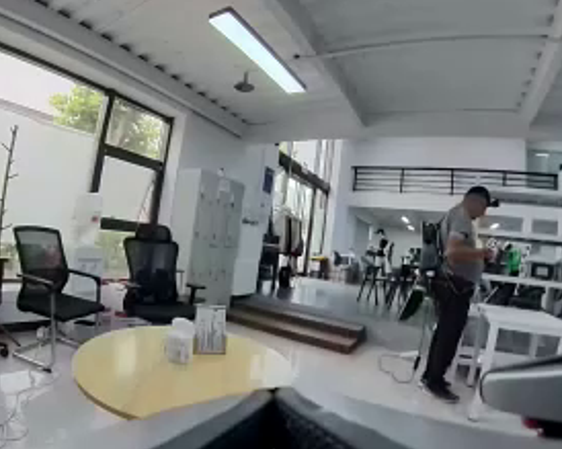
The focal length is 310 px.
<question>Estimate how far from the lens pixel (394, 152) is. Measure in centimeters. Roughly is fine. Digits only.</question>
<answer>497</answer>
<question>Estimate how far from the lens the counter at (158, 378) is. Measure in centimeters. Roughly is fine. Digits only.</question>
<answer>66</answer>
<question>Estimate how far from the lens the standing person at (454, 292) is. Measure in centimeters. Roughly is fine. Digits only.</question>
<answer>214</answer>
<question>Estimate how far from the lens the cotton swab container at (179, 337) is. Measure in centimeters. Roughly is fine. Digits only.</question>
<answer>75</answer>
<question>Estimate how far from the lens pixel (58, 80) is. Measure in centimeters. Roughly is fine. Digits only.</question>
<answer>263</answer>
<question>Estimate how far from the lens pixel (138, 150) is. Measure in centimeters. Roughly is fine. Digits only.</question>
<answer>363</answer>
